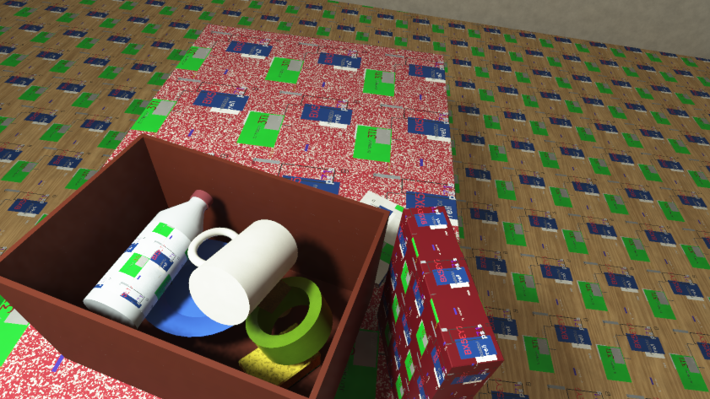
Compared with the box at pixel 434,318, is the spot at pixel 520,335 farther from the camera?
yes
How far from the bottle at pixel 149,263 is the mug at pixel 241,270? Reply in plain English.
As the crow flies, the mug at pixel 241,270 to the bottle at pixel 149,263 is 0.146 m.
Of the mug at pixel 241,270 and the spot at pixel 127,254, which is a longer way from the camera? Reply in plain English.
Comparing how far the mug at pixel 241,270 and the spot at pixel 127,254 are from the camera, the farther is the spot at pixel 127,254.
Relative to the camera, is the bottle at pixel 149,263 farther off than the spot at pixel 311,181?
no
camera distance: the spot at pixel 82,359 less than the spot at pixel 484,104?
yes
